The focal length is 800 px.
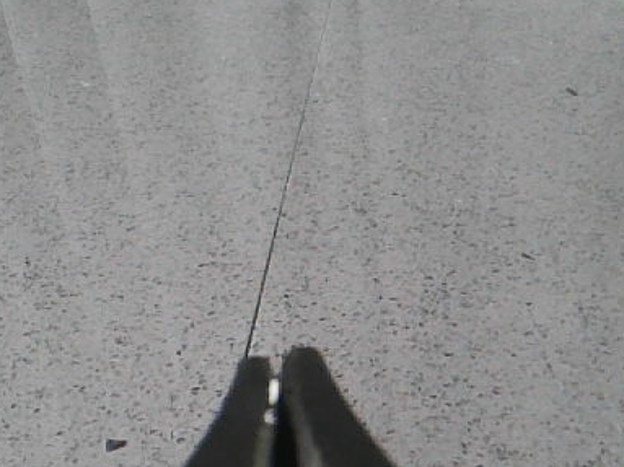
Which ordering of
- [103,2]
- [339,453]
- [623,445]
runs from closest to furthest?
[339,453], [623,445], [103,2]

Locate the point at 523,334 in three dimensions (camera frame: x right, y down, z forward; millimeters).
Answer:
(90, 43, 350)

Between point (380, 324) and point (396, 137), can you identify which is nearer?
point (380, 324)

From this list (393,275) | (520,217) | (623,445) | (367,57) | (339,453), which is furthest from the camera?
(367,57)

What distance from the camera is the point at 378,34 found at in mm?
597

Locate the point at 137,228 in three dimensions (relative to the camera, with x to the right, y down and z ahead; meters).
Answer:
(-0.091, -0.003, 0.414)

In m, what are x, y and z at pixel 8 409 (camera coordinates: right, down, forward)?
(-0.122, 0.070, 0.322)

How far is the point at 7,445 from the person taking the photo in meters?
0.308

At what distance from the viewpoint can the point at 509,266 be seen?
1.265 feet

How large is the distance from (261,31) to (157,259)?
0.275m

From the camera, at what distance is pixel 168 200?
17.05 inches

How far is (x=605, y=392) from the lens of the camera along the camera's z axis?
32.4cm

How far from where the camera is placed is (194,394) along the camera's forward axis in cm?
32.6

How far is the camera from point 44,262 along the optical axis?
39.3 cm

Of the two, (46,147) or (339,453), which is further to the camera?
(46,147)

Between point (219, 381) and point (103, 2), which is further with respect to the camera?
point (103, 2)

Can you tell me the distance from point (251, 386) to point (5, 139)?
0.435m

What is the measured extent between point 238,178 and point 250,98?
94 mm

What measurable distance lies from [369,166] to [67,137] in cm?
18.8

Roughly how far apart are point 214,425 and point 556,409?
10.00 inches

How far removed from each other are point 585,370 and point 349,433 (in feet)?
0.881

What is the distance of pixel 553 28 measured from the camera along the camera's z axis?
0.596 metres

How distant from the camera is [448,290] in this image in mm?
373
